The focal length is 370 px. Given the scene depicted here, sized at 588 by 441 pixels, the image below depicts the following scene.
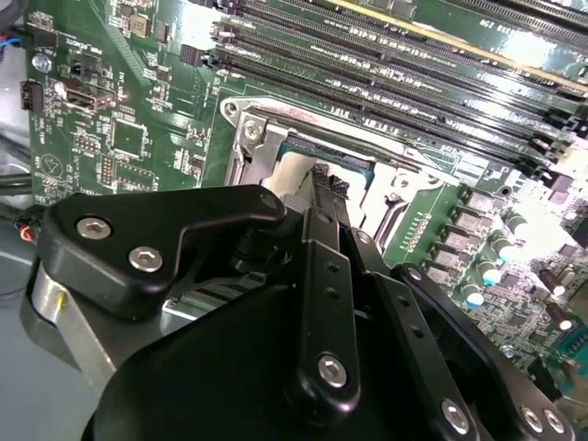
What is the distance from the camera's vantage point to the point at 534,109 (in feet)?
0.460

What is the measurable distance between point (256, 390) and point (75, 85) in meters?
0.152

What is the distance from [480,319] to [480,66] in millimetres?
127

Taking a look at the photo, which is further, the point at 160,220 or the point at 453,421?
the point at 160,220

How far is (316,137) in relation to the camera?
0.512ft

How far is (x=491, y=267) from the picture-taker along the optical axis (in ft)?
0.557

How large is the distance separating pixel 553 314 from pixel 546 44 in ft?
0.412

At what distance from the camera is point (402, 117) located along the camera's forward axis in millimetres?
149

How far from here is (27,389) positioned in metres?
0.153

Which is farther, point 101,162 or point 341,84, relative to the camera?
point 101,162

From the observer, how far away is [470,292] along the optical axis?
0.178m

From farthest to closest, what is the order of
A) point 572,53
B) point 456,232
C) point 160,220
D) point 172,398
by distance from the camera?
point 456,232 > point 572,53 > point 160,220 > point 172,398

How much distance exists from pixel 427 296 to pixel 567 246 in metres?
0.103

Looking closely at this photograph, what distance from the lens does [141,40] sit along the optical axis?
152mm

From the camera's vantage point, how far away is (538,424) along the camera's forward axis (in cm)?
7.6

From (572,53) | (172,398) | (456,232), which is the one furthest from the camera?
(456,232)

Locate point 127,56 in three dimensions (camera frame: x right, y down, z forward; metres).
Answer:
(-0.071, -0.070, 0.156)

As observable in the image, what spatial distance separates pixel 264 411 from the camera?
0.059 metres

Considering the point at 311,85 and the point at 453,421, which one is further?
the point at 311,85

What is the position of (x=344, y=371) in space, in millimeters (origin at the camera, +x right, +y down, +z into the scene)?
(9, 27, 64)

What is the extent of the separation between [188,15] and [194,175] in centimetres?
6.9

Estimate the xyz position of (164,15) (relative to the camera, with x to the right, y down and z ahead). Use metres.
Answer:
(-0.052, -0.082, 0.146)

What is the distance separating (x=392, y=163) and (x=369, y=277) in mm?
73
